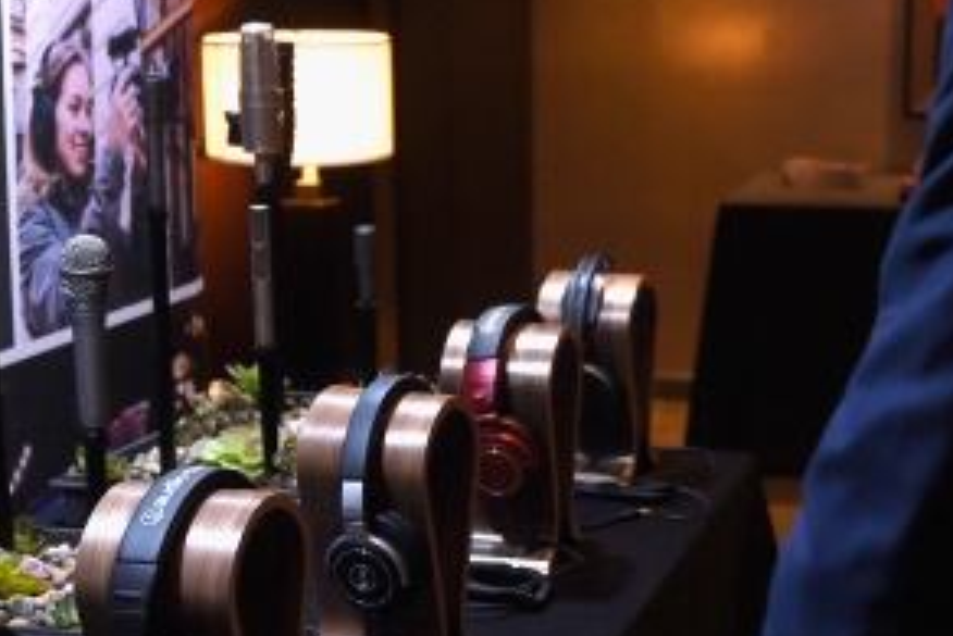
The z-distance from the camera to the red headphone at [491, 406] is 223.6 centimeters.
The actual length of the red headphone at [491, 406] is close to 16.2 centimeters.
